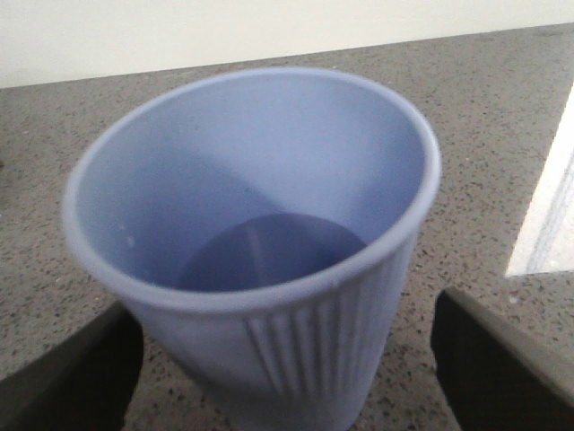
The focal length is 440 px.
Operator: How far off is the light blue ribbed cup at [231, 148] from the fingertips in each gripper direction?
Robot: 0.018 m to the left, 0.040 m up, 0.036 m forward
